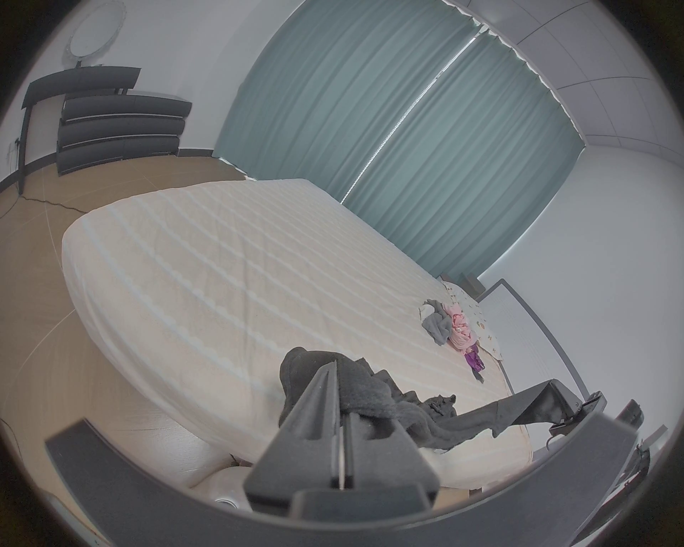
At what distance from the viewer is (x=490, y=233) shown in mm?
1561

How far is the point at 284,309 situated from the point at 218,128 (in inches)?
90.42

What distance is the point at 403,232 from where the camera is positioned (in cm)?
174.1

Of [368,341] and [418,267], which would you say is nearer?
[368,341]

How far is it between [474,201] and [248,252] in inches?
75.30

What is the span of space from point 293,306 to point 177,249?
0.950 ft

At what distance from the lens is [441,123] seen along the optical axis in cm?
119.3

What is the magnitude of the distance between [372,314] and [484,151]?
183.3cm

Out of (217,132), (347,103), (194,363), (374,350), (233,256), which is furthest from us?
(217,132)

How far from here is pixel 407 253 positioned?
184.1cm

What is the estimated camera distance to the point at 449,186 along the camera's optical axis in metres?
1.443

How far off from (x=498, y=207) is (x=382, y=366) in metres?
1.956

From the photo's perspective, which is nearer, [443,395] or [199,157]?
[443,395]

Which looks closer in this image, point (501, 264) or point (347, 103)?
point (347, 103)

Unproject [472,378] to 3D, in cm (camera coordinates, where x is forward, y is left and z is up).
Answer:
(66.9, -60.9, -48.9)

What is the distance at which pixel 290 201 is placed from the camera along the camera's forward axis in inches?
33.77

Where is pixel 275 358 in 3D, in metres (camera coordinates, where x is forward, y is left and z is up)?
(0.301, 0.117, -0.152)

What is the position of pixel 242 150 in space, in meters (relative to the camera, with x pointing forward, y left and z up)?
(1.615, 1.070, 1.333)

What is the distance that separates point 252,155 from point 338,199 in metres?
1.065

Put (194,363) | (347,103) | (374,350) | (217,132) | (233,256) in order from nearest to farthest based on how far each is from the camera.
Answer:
(194,363)
(233,256)
(374,350)
(347,103)
(217,132)

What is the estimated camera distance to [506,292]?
4.301 feet

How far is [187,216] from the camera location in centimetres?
38.1

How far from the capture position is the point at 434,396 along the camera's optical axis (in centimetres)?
45.2
